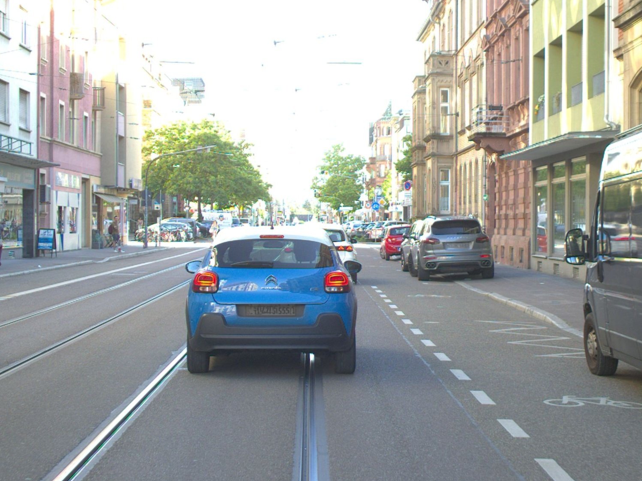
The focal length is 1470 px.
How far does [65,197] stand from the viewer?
2521 inches

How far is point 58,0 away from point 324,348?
5130 cm

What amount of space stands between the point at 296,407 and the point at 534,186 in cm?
3540

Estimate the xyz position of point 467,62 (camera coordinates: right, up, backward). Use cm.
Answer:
(677, 816, -6781)

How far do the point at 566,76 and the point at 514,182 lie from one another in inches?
474

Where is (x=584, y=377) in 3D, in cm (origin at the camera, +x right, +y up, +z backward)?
(271, -140, -1511)

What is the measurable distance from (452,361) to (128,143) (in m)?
63.7

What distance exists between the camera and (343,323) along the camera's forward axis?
1393cm

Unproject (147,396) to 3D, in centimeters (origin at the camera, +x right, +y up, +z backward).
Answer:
(-152, -137, -1295)

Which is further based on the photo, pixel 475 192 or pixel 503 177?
pixel 475 192

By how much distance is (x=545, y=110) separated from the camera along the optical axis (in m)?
43.8

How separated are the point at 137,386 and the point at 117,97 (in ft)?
217

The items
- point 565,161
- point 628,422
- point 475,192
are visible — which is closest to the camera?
point 628,422

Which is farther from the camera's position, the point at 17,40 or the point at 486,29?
the point at 486,29

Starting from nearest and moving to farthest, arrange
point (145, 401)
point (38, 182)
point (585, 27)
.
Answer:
1. point (145, 401)
2. point (585, 27)
3. point (38, 182)

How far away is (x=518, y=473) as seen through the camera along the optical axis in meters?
9.16

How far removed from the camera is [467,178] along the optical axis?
68.0 meters

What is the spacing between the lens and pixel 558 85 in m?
40.9

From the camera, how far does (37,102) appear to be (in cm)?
5811

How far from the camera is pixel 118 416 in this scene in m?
11.6

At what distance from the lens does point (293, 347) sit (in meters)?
13.8

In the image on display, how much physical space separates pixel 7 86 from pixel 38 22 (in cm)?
721

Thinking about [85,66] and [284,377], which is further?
[85,66]
